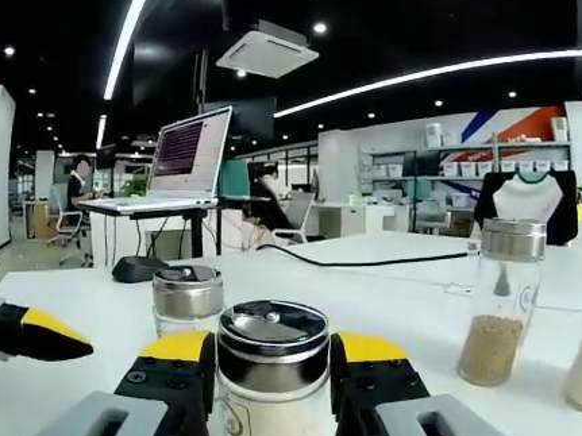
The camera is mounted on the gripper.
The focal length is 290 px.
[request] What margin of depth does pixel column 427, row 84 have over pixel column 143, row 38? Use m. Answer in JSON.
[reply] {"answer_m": 3.36}
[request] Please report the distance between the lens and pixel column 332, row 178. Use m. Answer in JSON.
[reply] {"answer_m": 5.44}
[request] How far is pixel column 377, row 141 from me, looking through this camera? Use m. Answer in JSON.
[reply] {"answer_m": 5.21}
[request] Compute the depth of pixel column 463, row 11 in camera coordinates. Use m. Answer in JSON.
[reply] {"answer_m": 2.09}
